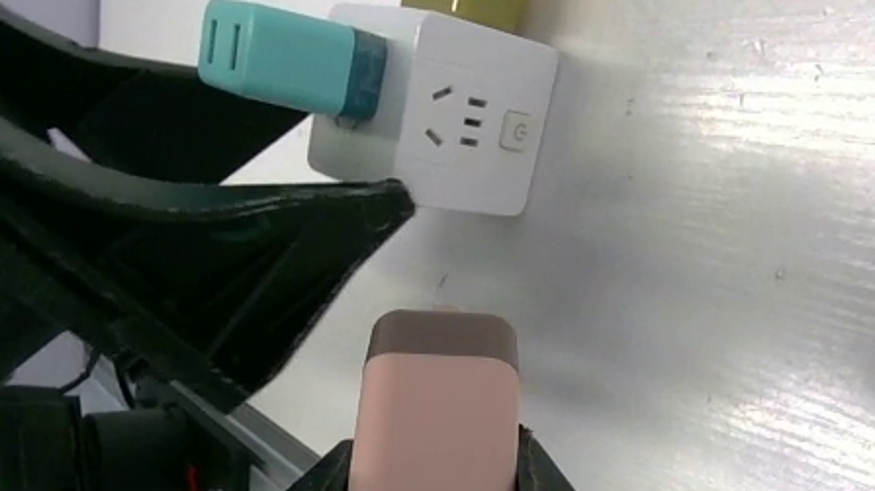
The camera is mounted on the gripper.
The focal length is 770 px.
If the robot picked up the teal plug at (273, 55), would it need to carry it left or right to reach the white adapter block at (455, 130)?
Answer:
Right.
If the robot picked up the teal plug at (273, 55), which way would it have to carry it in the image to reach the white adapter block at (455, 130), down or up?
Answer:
Down.
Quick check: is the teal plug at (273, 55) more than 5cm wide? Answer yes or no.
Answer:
No.
